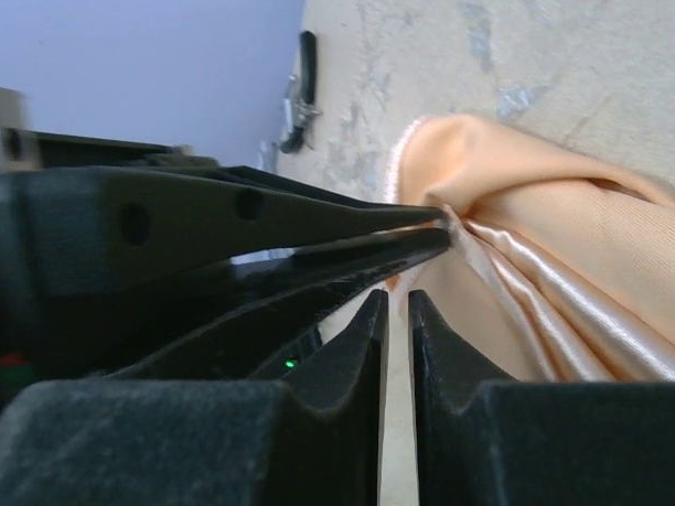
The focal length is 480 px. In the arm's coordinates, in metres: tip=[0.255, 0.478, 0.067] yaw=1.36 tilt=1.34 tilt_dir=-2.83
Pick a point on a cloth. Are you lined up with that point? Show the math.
Cloth: pixel (619, 291)
Where the gripper would land, going straight down: (492, 298)
Error right in the picture ≈ 0.048 m
Error up in the picture ≈ 0.001 m
Picture right, in the arm's axes = (cos(yaw), sin(yaw)) = (cos(1.36), sin(1.36)) = (0.209, 0.978)
Picture up, in the arm's axes = (-sin(yaw), cos(yaw)) = (-0.978, 0.209)
Move = error right × picture right + error up × picture up = 0.048 × (0.209, 0.978) + 0.001 × (-0.978, 0.209) = (0.009, 0.047) m
New position = tip + move = (0.255, 0.478) + (0.009, 0.047) = (0.264, 0.525) m
Length of the move = √(0.009² + 0.047²) = 0.048 m
Lined up (within 0.02 m)? 0.048 ≥ 0.02, so no
